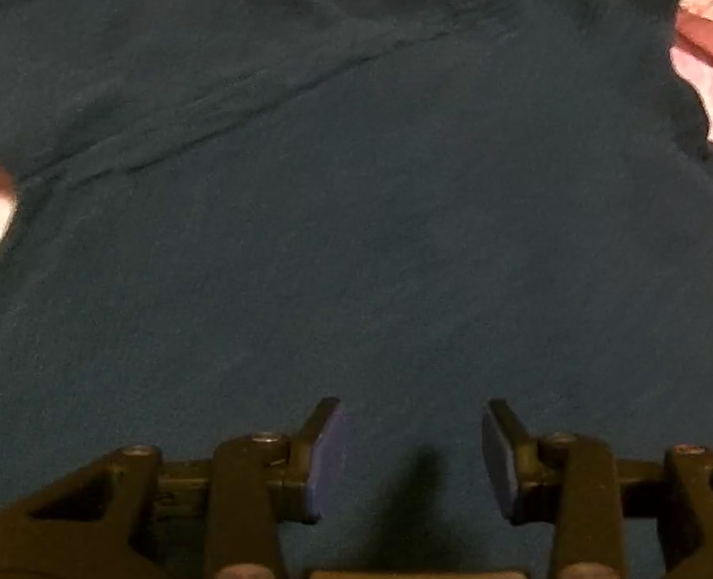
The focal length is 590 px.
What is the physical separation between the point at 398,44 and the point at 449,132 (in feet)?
0.194

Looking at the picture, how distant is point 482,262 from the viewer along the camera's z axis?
0.779 feet

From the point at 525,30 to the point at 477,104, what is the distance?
78 millimetres

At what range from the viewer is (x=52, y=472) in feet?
0.523

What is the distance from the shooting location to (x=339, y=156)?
239 mm

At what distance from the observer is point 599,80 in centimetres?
31.0

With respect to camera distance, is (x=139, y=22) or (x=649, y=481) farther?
(x=139, y=22)

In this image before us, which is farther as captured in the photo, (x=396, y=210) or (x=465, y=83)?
(x=465, y=83)

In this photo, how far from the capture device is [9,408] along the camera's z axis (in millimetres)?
163

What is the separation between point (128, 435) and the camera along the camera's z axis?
17.2cm

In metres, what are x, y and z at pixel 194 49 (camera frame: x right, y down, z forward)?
(-0.075, -0.107, 0.241)

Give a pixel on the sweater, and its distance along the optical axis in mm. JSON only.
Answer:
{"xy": [365, 207], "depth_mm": 232}

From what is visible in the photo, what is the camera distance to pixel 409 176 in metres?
0.244

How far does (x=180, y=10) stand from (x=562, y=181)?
8.07 inches

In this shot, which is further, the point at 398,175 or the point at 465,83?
the point at 465,83

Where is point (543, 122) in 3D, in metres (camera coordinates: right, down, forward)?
(0.096, -0.087, 0.282)

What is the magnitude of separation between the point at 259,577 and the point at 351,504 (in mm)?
124

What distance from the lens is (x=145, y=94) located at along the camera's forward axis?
0.734 ft
